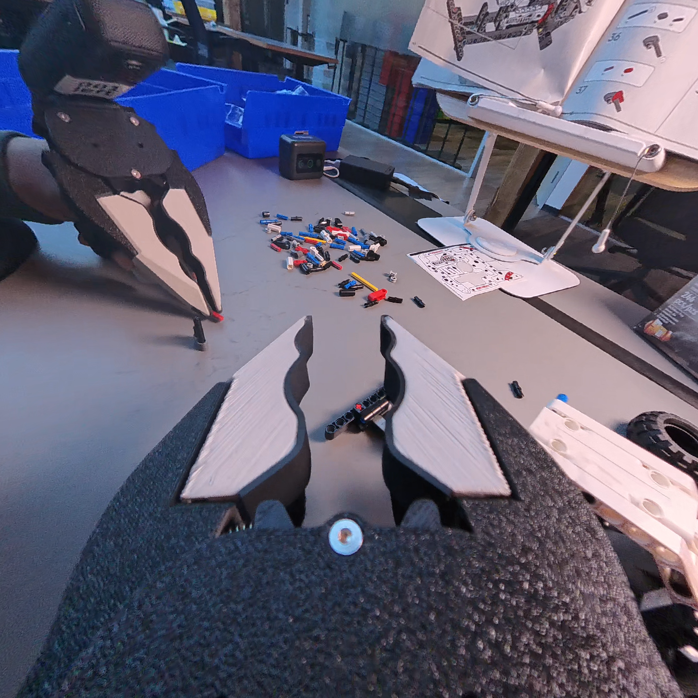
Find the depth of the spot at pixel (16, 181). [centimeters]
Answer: 22.1 centimeters.
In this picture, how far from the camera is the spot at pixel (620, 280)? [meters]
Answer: 1.813 meters.
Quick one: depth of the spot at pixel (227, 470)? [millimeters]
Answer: 67 millimeters.
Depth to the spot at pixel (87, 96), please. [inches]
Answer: 7.7 inches.
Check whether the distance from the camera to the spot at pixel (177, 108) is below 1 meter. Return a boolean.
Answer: True
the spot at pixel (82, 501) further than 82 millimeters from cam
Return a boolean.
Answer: True
